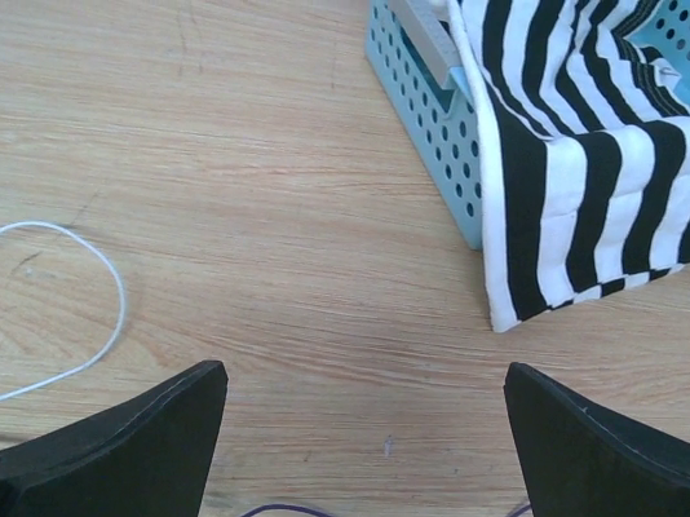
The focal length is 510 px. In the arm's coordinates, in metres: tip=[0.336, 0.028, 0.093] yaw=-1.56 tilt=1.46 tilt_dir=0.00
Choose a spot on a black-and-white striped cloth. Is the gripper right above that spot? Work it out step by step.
Black-and-white striped cloth: pixel (614, 188)
Spot straight below the gripper: (342, 461)
Offset right in the image ~ 0.118 m
Offset up in the image ~ 0.115 m
Image right, in the arm's axes = (cos(yaw), sin(yaw)) = (cos(-1.56), sin(-1.56)) = (0.011, -1.000)
Image up, in the arm's axes = (-sin(yaw), cos(yaw)) = (1.000, 0.011)
Move = offset right * image right + offset up * image up = 0.118 * (0.011, -1.000) + 0.115 * (1.000, 0.011) = (0.116, -0.117) m
Target = tip + move = (0.336, 0.028) + (0.116, -0.117) = (0.452, -0.089) m
Distance to move = sqrt(0.116**2 + (-0.117)**2) = 0.165 m
Lined up (within 0.02 m)? 0.165 >= 0.02, so no
